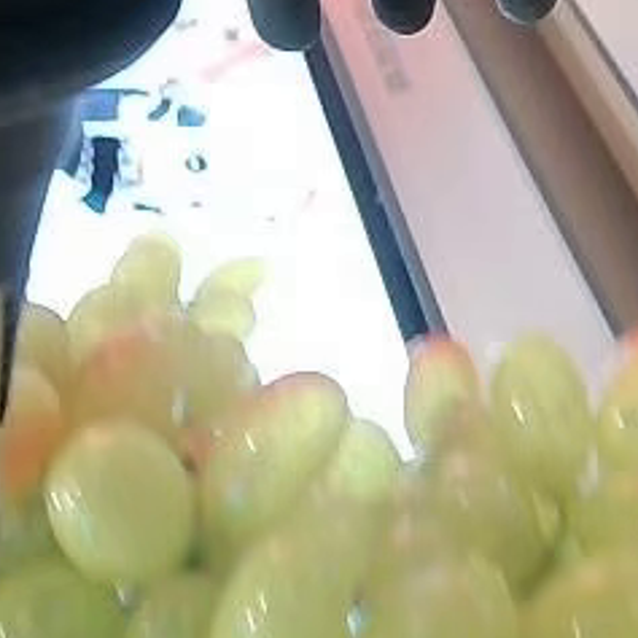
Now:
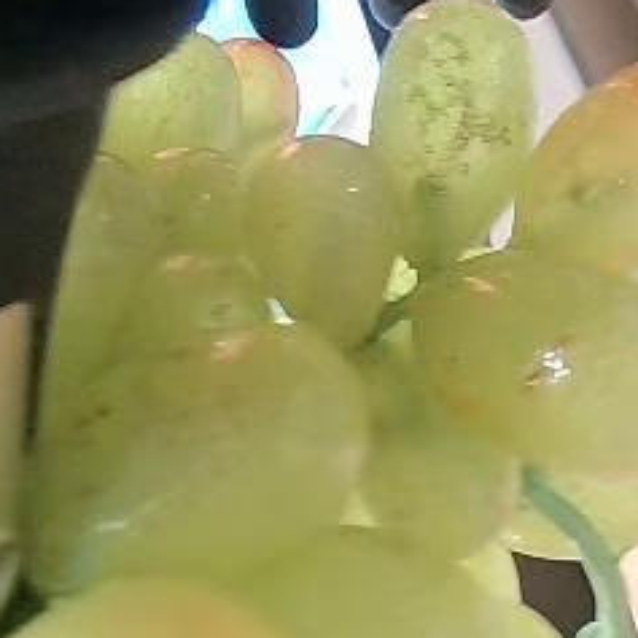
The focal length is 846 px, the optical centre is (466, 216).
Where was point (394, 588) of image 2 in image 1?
out of view
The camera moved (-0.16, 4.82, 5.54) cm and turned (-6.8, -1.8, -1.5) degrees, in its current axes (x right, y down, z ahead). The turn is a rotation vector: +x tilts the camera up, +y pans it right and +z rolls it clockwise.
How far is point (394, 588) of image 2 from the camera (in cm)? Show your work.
Match in image 1: out of view, so can't triangulate
Estimated depth ≈ 7.9 cm
